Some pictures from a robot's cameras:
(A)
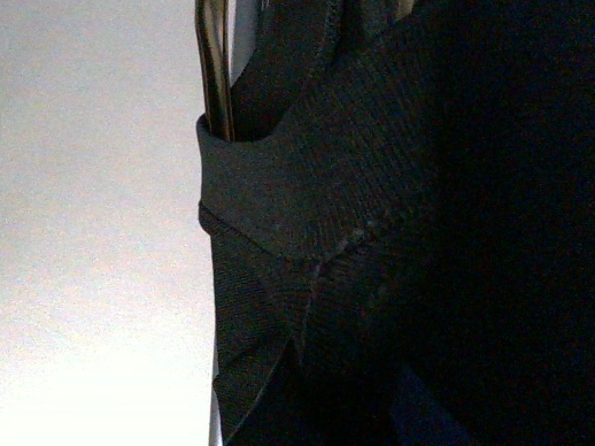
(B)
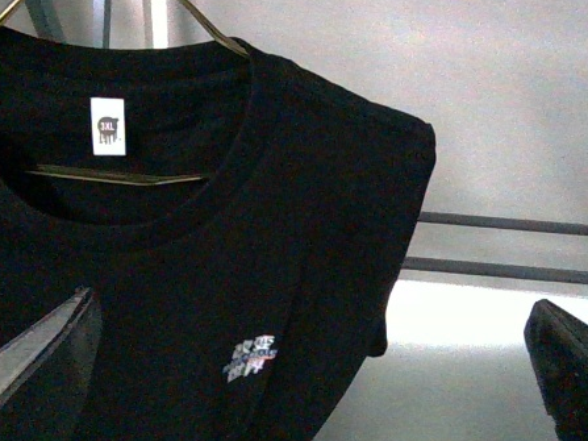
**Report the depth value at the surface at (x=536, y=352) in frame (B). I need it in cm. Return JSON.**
{"value_cm": 10.1}

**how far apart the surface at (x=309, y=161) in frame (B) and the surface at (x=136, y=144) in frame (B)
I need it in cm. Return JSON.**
{"value_cm": 9.6}

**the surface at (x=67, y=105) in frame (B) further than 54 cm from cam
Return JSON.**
{"value": false}

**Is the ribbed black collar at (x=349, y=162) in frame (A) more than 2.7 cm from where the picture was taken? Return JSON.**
{"value": true}

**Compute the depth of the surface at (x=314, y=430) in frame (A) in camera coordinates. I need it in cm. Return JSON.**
{"value_cm": 6.3}

